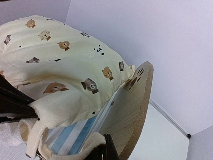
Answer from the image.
What distance separates the headboard at (133, 110) from the camera? Measure in centimetres. Digits only. -> 18.8
Could you estimate how much farther the point at (82, 13) is from the camera than the point at (121, 152)? Measure in centimetres. Digits only. -> 47.5
Please determine how far apart the point at (27, 122) and the headboard at (133, 110) are. Measure in centimetres. Digits only. -> 16.0
